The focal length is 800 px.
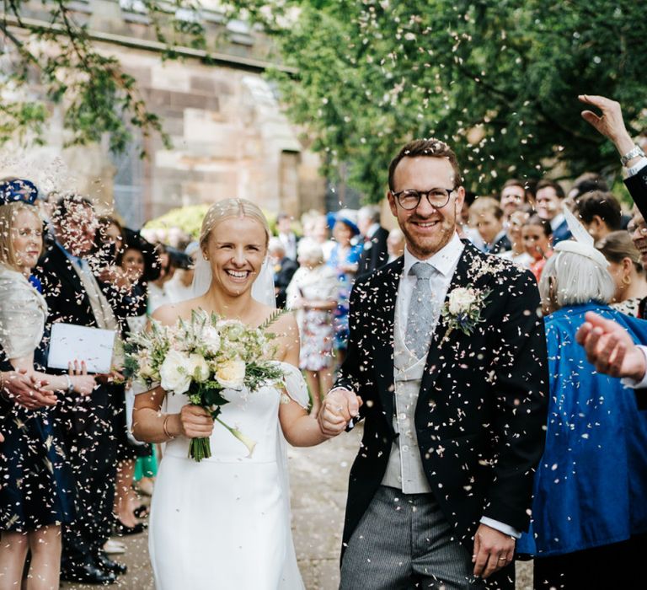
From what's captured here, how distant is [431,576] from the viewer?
9.81 feet

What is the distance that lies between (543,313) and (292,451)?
18.8ft

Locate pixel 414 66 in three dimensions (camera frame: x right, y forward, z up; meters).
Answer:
(1.06, 9.20, 2.65)

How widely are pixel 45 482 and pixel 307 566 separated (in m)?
2.14

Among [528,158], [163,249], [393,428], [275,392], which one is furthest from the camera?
[528,158]

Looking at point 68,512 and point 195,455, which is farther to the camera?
point 68,512

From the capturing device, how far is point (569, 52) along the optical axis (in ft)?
26.5

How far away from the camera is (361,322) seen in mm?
3311

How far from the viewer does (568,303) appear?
147 inches

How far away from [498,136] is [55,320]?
19.9 ft

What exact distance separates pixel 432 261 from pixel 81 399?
2.78 metres

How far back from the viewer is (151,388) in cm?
347

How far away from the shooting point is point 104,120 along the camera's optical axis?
8.95m

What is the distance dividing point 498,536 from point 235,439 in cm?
125

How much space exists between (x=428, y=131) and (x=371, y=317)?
6.92 meters

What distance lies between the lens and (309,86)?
1455 cm

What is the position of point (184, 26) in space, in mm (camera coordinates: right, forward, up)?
(-1450, 8273, 2790)

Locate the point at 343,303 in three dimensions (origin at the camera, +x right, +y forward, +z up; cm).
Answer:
(25, 1012, -10)

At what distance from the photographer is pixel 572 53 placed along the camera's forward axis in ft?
26.4

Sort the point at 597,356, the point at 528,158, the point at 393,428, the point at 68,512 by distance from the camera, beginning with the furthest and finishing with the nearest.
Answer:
the point at 528,158 > the point at 68,512 > the point at 393,428 > the point at 597,356

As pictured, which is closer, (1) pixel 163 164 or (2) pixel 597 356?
(2) pixel 597 356

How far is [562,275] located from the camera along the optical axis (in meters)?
3.75
